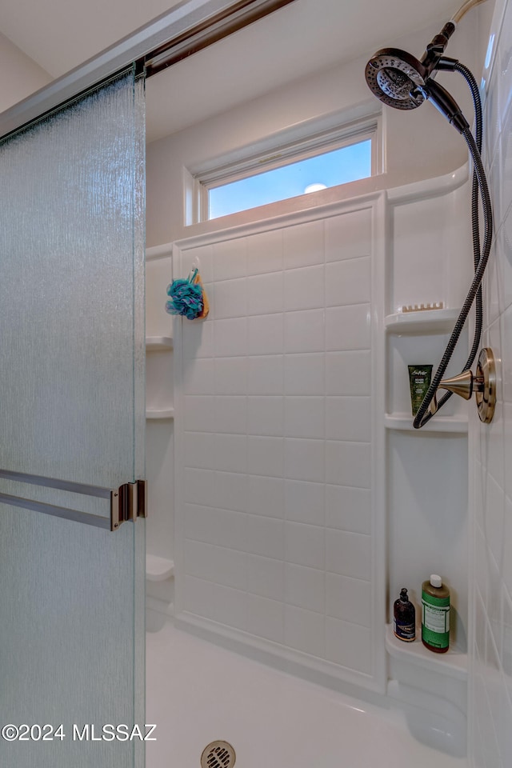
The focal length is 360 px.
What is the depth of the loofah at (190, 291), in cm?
140.5
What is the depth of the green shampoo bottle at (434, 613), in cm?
102.3
